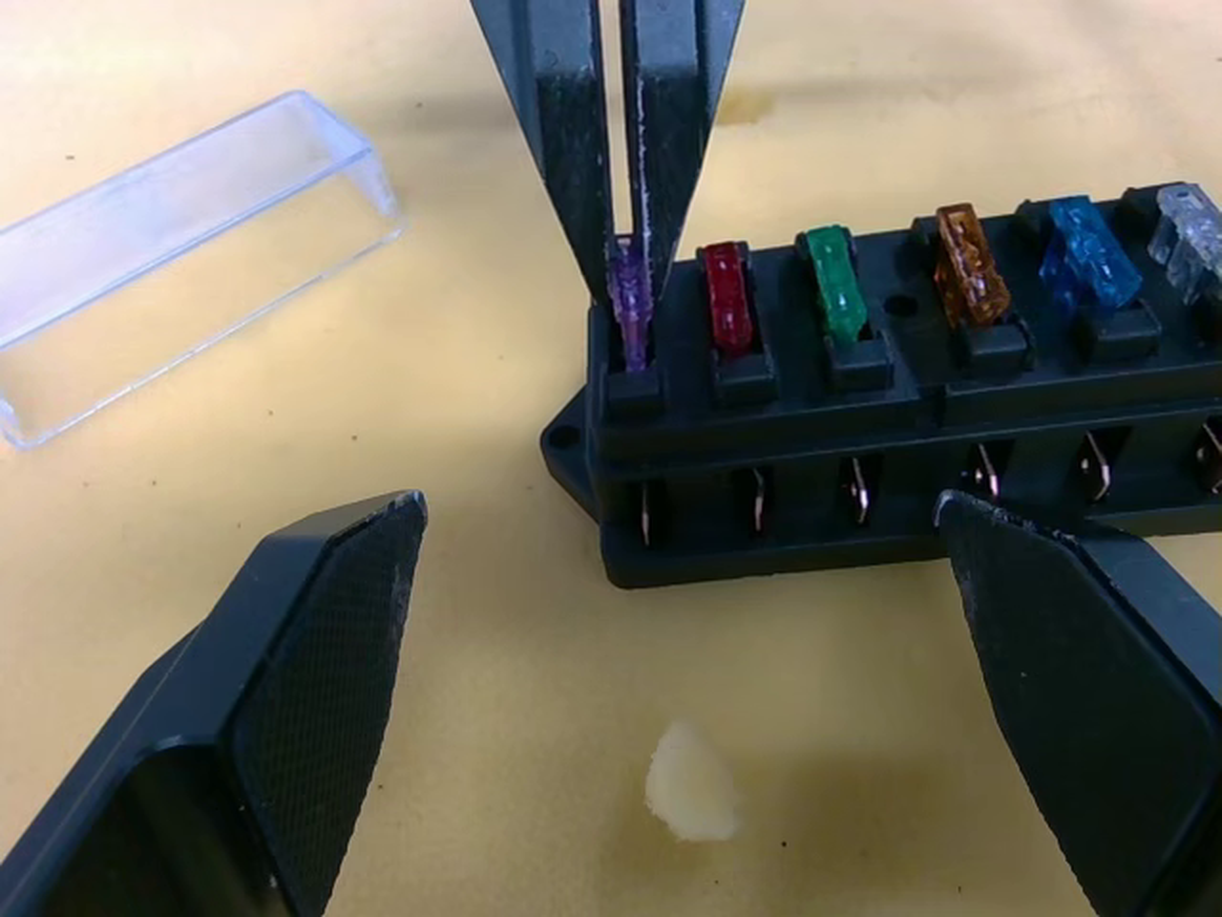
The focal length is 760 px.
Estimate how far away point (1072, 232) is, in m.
0.104
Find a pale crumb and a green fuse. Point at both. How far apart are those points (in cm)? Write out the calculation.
Pale crumb: at (690, 784), depth ≈ 9.9 cm
Green fuse: at (842, 304), depth ≈ 10.2 cm
Offset across the image ≈ 6.7 cm
Depth offset = 10.2 - 9.9 = 0.3 cm
Distance = √(offset across the image² + depth offset²) = √(6.7² + 0.3²) = 6.7 cm
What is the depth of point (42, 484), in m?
0.142
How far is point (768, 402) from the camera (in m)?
0.101
